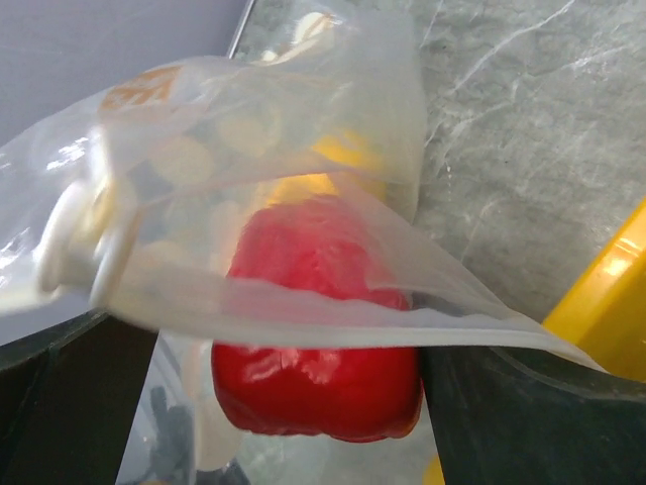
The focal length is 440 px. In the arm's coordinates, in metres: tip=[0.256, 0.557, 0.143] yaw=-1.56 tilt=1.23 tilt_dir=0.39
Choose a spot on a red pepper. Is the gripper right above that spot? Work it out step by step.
Red pepper: at (344, 393)
Where the gripper would land: (456, 307)
Offset right in the picture ≈ 0.044 m, after correcting for the viewing angle (in raw pixels, the point is left of the landing spot)
Offset up in the picture ≈ -0.025 m
Picture right, in the arm's axes = (cos(yaw), sin(yaw)) = (cos(-1.56), sin(-1.56)) = (0.011, -1.000)
Picture up, in the arm's axes = (-sin(yaw), cos(yaw)) = (1.000, 0.011)
Move = offset right · picture right + offset up · picture up = 0.044 · (0.011, -1.000) + (-0.025) · (1.000, 0.011) = (-0.025, -0.044) m
Target = tip + move = (0.256, 0.557) + (-0.025, -0.044) = (0.231, 0.513) m
Length of the move = √((-0.025)² + (-0.044)²) = 0.051 m
Lined up (within 0.02 m)? 0.051 ≥ 0.02, so no
